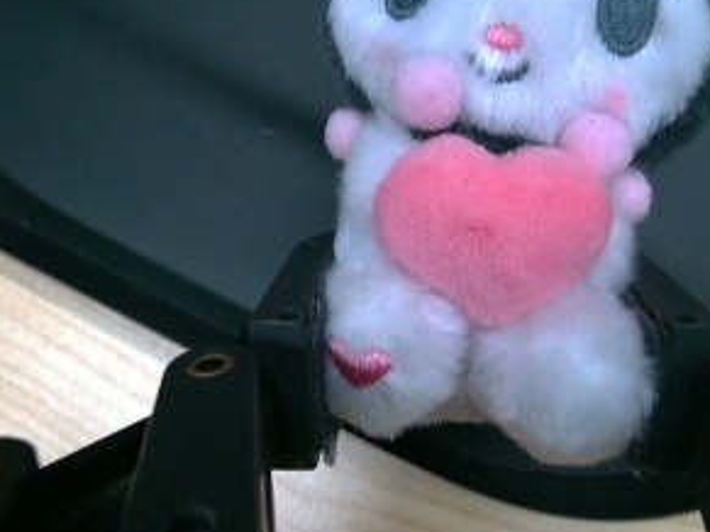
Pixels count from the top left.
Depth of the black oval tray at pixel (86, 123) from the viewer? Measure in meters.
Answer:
Roughly 0.166 m.
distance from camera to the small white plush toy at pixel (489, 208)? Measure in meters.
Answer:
Roughly 0.060 m.
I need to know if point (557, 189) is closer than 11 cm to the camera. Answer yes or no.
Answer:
Yes.
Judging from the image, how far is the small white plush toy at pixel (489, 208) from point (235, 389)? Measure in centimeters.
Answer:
Roughly 3.8 cm.
